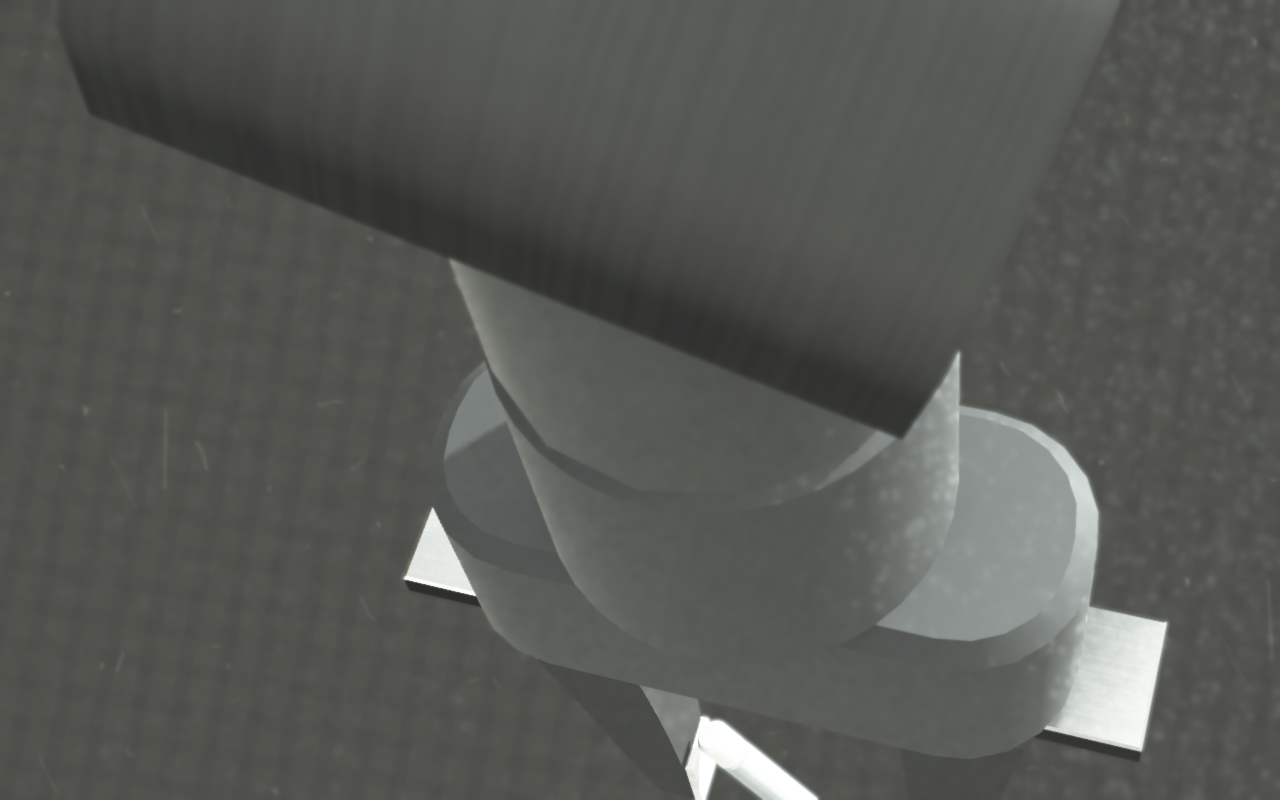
Input: Measure how far the spot at pixel (1234, 574) and the spot at pixel (810, 195) are from each other. Report lengths in inches.
Output: about 45.9 inches
Input: Guess how far the spot at pixel (562, 663) is from the lens. Report lengths in inches.
Output: about 13.6 inches
Input: Calculate the distance from the spot at pixel (110, 598) to the spot at pixel (562, 663). Report lengths in inches.
Output: about 38.7 inches
Input: Compute the norm of the vector from the spot at pixel (647, 485) to the spot at pixel (412, 487). Report lengths in inches.
Output: about 41.0 inches
